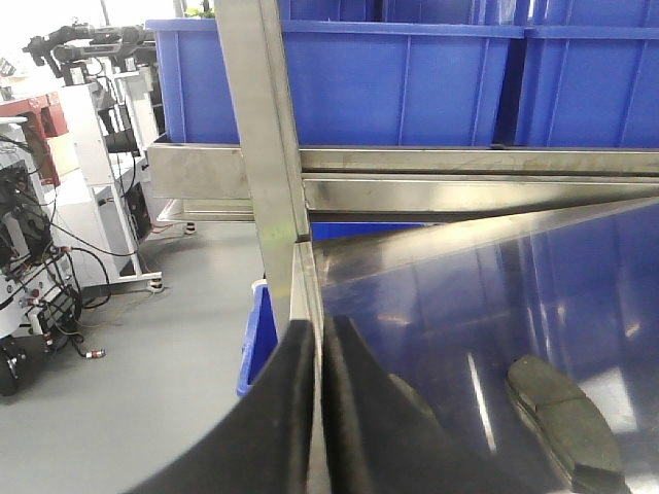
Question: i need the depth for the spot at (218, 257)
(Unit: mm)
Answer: 2530 mm

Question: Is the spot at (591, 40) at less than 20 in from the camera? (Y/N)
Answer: N

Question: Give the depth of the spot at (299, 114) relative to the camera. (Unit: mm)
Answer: 673 mm

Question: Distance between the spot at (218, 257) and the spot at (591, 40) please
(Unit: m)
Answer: 2.103 m

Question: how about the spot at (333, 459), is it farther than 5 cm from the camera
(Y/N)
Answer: Y

